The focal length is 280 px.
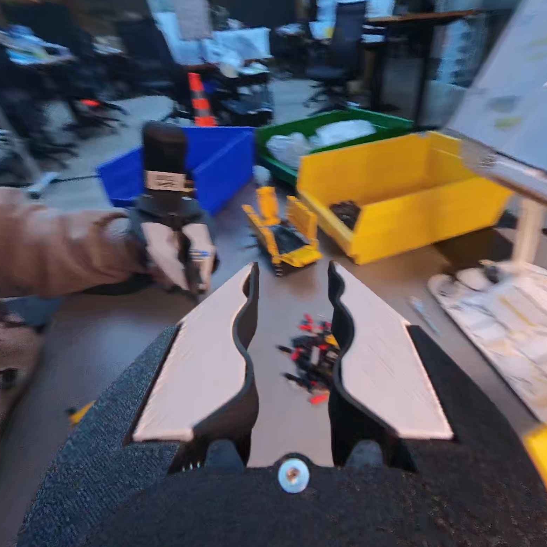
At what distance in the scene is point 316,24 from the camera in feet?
13.11

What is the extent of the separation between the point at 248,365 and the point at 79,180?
11.550 feet

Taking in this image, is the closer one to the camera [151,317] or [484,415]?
[484,415]

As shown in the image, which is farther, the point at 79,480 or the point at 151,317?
the point at 151,317

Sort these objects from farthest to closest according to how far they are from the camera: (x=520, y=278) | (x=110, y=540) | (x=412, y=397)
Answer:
1. (x=520, y=278)
2. (x=412, y=397)
3. (x=110, y=540)

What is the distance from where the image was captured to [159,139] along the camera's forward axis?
30.7 cm

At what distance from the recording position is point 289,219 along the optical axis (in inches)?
18.30

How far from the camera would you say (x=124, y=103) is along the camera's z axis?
206.23 inches

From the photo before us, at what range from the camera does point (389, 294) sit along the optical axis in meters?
0.37

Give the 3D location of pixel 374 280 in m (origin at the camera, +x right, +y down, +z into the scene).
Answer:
(0.148, 0.011, 0.393)

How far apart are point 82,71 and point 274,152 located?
15.290 feet

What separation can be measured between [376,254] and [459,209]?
0.460 feet

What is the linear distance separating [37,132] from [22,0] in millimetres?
2847

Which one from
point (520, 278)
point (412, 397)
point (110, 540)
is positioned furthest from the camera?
point (520, 278)

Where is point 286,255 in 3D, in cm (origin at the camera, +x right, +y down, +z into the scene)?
(2.1, -2.4, 40.6)

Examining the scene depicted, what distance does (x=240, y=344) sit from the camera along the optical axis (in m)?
0.09

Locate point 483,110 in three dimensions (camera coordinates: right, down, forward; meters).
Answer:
(0.222, -0.170, 0.290)

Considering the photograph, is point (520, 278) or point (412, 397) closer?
point (412, 397)

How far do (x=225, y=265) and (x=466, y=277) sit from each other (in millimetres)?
355

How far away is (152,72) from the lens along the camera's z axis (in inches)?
139.39

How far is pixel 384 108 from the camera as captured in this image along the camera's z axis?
3933 millimetres

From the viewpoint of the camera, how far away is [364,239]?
385mm

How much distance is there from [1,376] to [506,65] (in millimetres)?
585
